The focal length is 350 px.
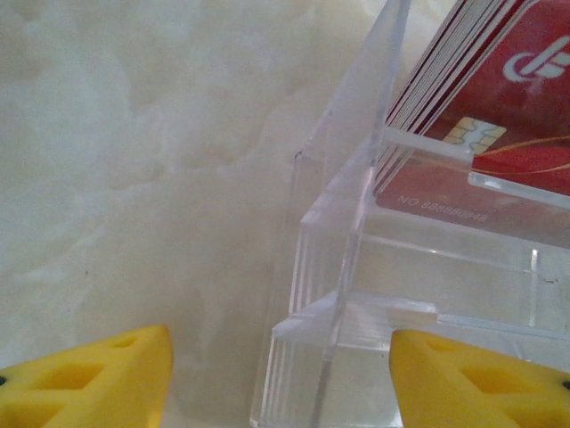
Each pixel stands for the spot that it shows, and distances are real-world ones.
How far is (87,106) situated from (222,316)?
80mm

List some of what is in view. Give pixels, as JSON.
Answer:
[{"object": "clear stand", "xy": [339, 232]}]

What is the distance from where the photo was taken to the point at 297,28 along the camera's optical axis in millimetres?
131

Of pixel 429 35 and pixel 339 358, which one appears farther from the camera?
pixel 429 35

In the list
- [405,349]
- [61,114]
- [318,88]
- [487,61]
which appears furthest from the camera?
[318,88]

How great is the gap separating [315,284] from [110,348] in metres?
0.07

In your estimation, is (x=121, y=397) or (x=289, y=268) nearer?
(x=121, y=397)

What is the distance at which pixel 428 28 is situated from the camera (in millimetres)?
143

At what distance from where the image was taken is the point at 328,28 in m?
0.13

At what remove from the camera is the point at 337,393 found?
0.12 meters

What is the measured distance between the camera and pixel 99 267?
10.7cm

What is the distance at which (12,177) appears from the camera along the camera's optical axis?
0.10 metres

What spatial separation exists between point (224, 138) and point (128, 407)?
3.27 inches

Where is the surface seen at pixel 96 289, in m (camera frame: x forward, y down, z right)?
(0.107, 0.022, -0.056)

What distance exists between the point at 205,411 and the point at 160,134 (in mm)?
90

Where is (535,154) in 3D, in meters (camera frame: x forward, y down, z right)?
(0.076, -0.014, 0.057)

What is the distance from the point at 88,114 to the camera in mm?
111

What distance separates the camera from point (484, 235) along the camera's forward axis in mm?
137
